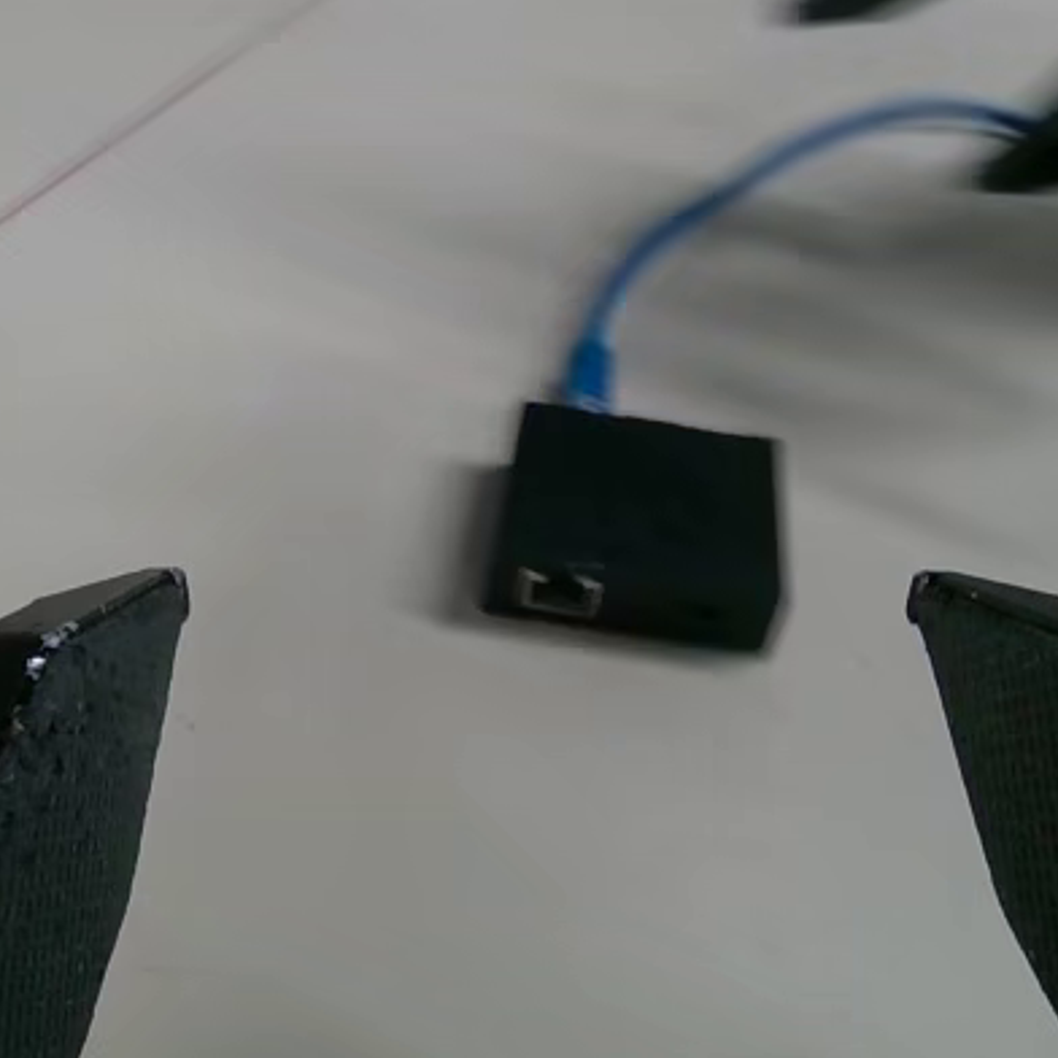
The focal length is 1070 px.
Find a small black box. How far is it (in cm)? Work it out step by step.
Position in the image: (635, 530)
Edge pixels: (504, 505), (778, 551)
Apparent size = √((778 − 504)² + (551 − 505)²) = 278 px
Real size ≈ 5.0 cm
Depth = focal length × real size / apparent size = 1070 × 5.0 / 278 = 19.2 cm
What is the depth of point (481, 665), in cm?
18.9
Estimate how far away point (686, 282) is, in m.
0.268
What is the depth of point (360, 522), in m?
0.211
